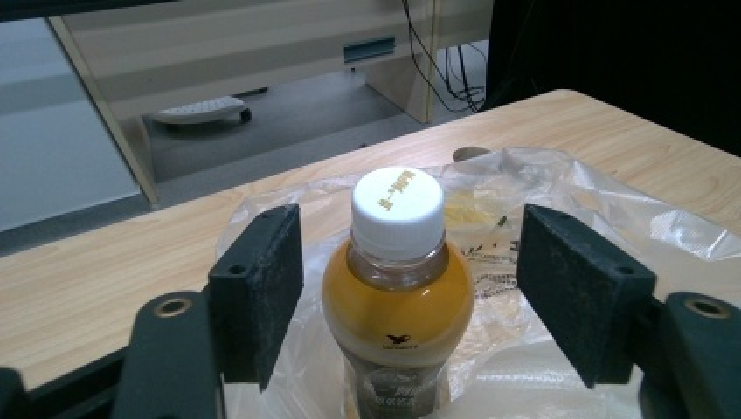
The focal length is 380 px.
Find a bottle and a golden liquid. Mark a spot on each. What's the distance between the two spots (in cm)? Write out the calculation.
Bottle: pixel (397, 283), depth ≈ 12.6 cm
Golden liquid: pixel (399, 327), depth ≈ 12.6 cm
Difference across the image ≈ 1.5 cm
Depth difference = 12.6 - 12.6 = 0.0 cm
Straight-line distance = sqrt(difference across the image^2 + depth difference^2) = sqrt(1.5^2 + 0.0^2) = 1.5 cm
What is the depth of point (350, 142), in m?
1.636
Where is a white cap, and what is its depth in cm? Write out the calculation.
Pixel: (397, 192)
Opposite edges: (397, 168), (397, 261)
Span in the image = 261 - 168 = 93 px
Real span ≈ 3.1 cm
Depth = focal length * real span / span in the image = 380 * 3.1 / 93 = 12.7 cm
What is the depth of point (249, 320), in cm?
7.1
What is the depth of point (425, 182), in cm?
12.4
